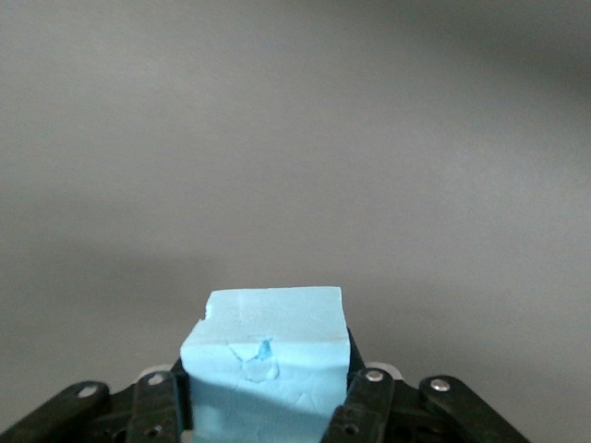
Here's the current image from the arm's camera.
the blue block at (269, 365) depth from viewpoint	0.118 meters.
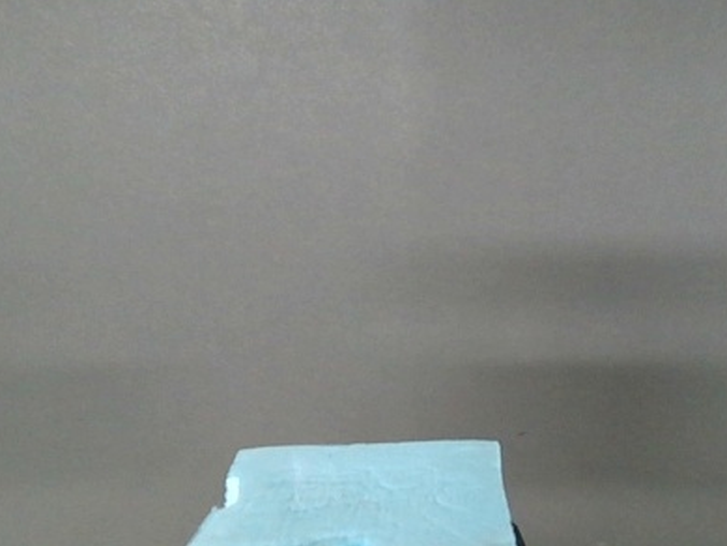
the surface at (703, 118) depth from viewpoint	0.355 meters.
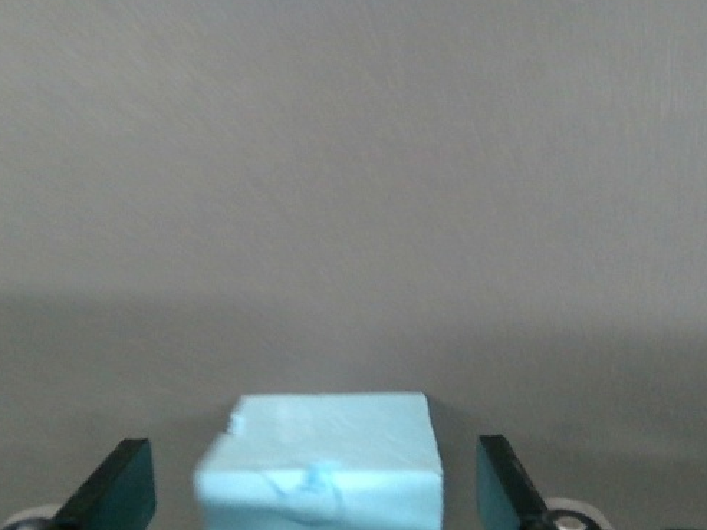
the light blue block at (319, 501) depth from viewpoint	0.141 meters.
